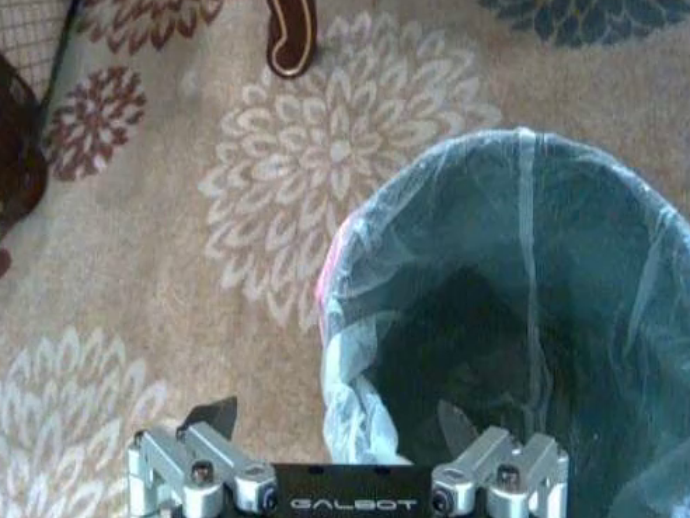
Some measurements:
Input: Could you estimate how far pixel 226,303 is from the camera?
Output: Around 60.7 centimetres.
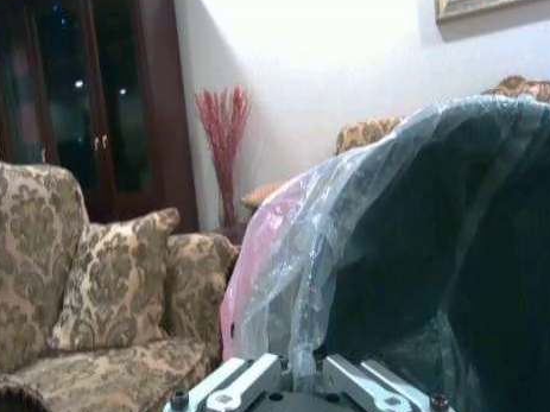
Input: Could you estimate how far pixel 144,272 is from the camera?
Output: Around 132.2 centimetres.
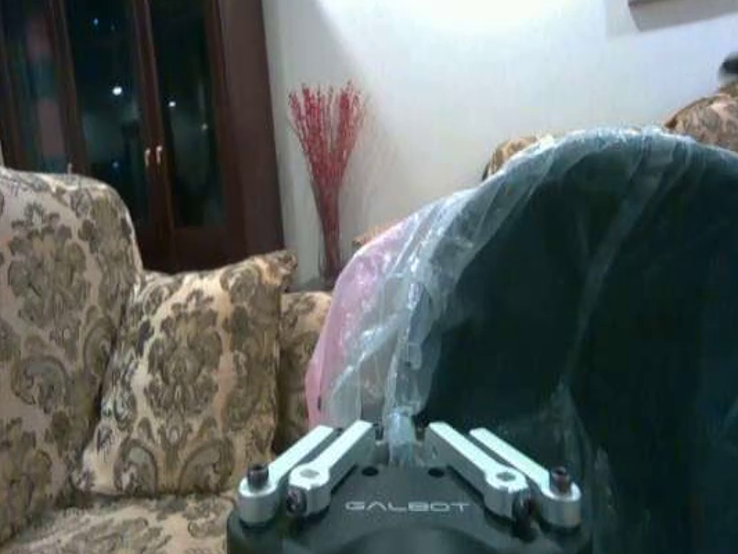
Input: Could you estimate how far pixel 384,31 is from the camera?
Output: Around 223.1 centimetres.
